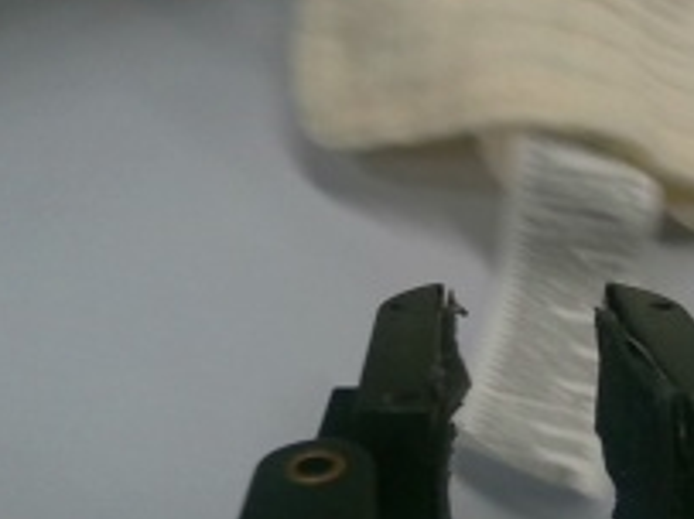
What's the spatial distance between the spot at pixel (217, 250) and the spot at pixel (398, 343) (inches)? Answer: 4.2 inches.
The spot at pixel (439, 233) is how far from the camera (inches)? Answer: 6.9 inches.
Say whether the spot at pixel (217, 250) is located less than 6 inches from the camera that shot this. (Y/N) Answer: N.
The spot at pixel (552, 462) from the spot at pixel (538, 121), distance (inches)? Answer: 2.8 inches.
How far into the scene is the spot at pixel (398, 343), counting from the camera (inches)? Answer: 3.5 inches.
